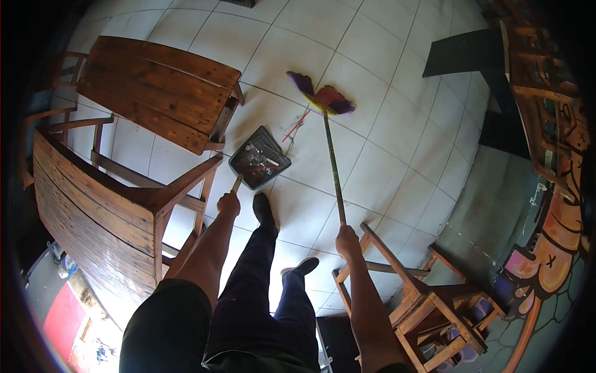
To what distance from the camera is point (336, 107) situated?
0.967 m

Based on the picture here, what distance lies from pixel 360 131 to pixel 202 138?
0.858 metres

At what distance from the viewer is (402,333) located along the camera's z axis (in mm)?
619

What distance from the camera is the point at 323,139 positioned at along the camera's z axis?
1044 mm

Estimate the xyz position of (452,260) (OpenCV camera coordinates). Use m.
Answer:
(1.348, 0.615, 1.242)

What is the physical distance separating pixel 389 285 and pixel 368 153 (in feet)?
4.731

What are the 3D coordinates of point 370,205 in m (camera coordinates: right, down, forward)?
(0.461, 0.089, 1.262)

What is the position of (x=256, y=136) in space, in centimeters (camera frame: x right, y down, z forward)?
(-24.9, -29.7, 96.8)

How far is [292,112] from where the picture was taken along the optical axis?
965mm

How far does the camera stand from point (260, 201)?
1.042m

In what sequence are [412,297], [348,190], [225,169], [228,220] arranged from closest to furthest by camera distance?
1. [228,220]
2. [412,297]
3. [225,169]
4. [348,190]

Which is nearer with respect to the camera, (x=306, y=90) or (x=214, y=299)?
(x=214, y=299)

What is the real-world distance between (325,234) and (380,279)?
86.4 centimetres

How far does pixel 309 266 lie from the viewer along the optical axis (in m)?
1.244

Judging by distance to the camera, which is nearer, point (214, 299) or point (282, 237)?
point (214, 299)

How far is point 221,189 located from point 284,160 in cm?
40.5

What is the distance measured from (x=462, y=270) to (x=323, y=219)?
1.328 metres

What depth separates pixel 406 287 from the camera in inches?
28.56

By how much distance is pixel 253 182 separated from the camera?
3.380 feet

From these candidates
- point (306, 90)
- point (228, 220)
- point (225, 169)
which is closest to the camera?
point (228, 220)

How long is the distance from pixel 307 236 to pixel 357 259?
83.1cm

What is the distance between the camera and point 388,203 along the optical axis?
1.288 metres

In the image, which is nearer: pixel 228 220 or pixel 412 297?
pixel 228 220
